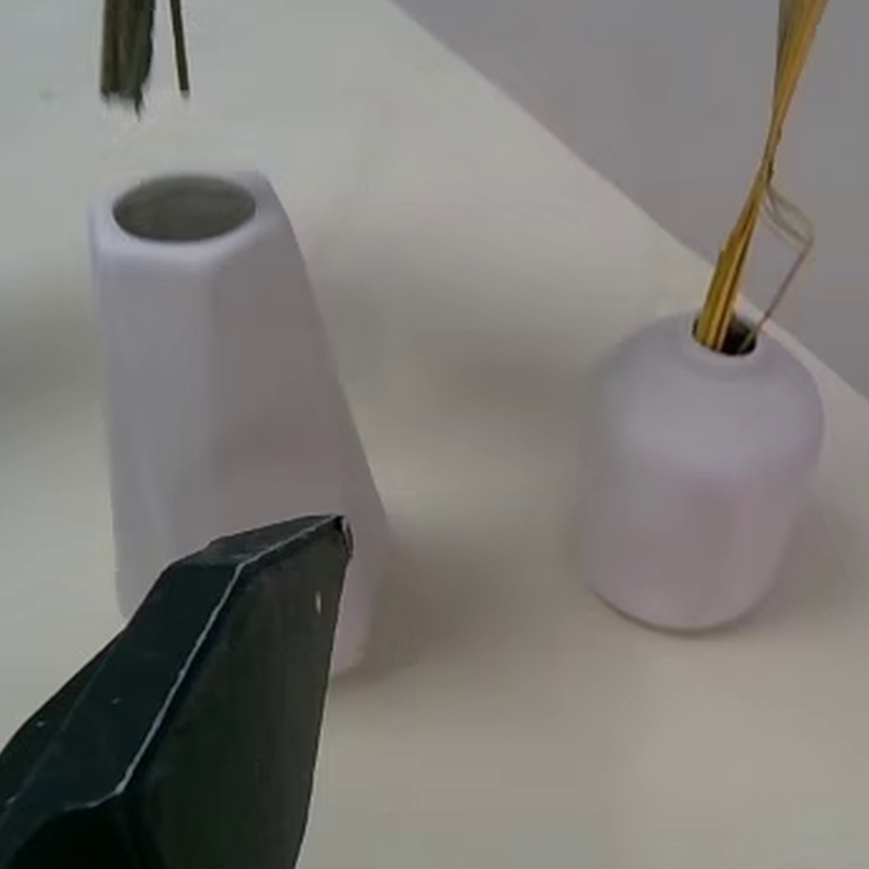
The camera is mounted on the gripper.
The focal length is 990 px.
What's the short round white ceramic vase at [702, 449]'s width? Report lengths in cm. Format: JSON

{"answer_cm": 6.6}

